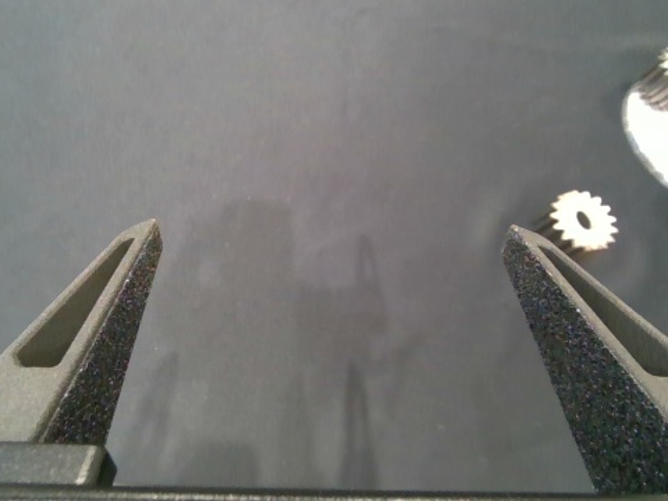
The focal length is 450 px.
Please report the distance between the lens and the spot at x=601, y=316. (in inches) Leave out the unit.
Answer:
3.9
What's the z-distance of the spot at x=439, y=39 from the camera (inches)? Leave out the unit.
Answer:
14.8
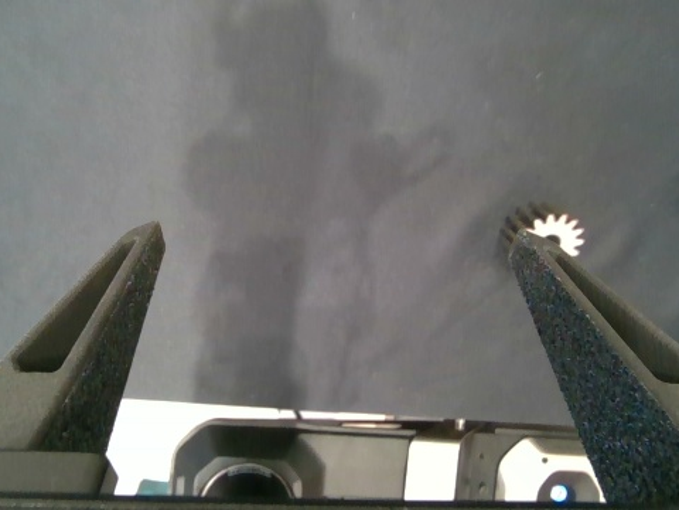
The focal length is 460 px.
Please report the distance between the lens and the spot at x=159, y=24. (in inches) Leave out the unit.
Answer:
9.6
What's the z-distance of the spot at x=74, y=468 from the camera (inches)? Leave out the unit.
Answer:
2.3
